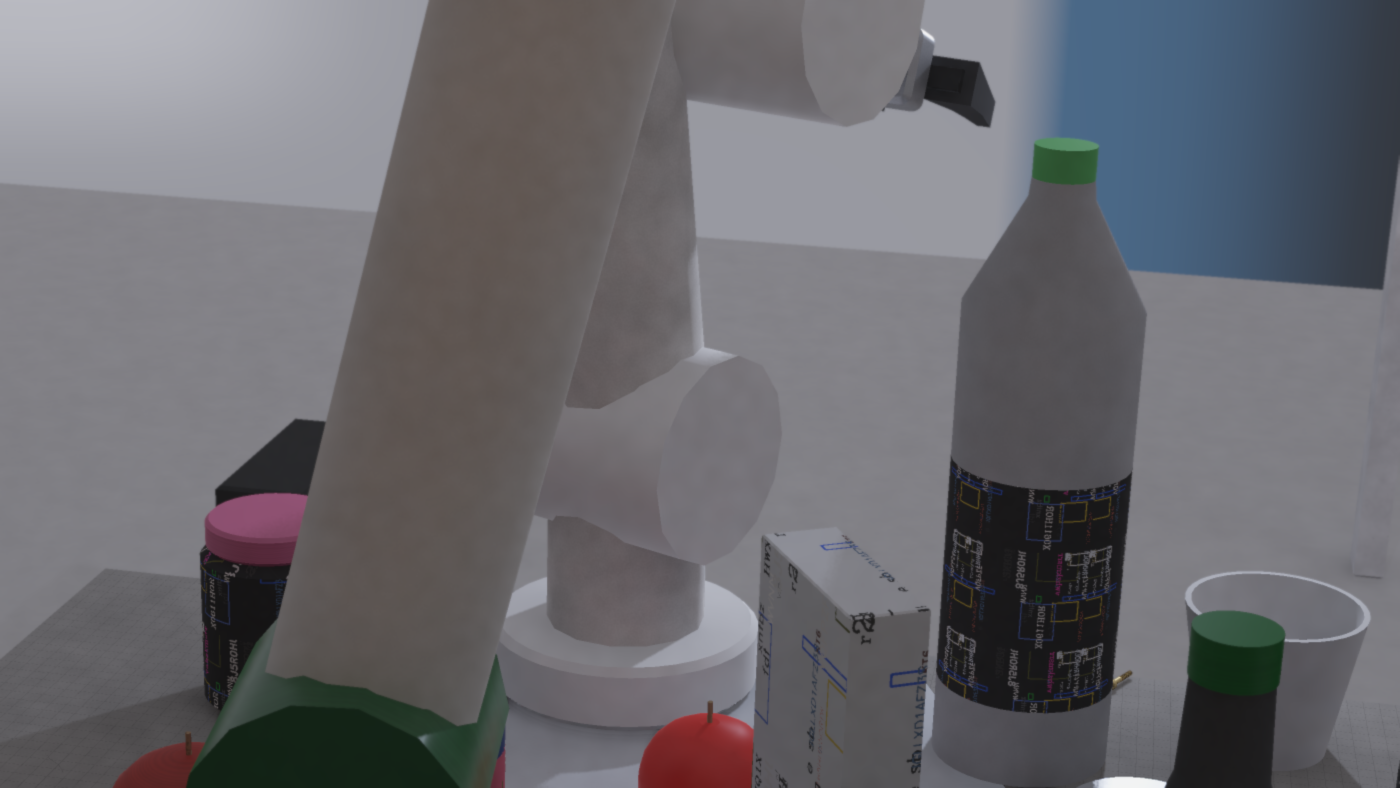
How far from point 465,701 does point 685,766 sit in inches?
9.88

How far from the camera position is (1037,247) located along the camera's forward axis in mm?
1107

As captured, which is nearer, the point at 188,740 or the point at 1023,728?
the point at 188,740

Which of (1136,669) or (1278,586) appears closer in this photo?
(1278,586)

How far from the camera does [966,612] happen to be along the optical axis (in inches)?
45.57

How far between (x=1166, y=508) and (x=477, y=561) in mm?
3315

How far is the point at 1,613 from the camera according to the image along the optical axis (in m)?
3.440

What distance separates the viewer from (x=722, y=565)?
3704 millimetres

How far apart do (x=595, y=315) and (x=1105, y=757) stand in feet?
1.113

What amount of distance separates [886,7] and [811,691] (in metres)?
0.355

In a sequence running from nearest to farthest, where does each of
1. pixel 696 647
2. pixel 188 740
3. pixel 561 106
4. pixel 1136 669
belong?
pixel 561 106 → pixel 188 740 → pixel 696 647 → pixel 1136 669

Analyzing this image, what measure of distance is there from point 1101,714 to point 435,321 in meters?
0.521

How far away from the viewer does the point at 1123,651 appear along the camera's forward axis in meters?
3.438

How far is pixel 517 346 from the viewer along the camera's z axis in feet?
2.574

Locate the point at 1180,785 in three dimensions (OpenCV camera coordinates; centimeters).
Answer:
(15.9, 12.9, 78.8)

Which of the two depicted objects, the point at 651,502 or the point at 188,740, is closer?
the point at 188,740

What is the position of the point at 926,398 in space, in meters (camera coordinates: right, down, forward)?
(0.432, 0.009, 4.548)

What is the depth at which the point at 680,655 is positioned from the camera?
1219 millimetres

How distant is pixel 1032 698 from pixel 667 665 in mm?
186

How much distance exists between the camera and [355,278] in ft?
17.193

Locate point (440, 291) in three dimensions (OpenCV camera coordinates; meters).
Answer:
(-0.084, -0.033, 0.776)

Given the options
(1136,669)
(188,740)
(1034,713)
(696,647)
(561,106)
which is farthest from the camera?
(1136,669)

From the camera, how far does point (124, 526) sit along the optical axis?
3781 mm
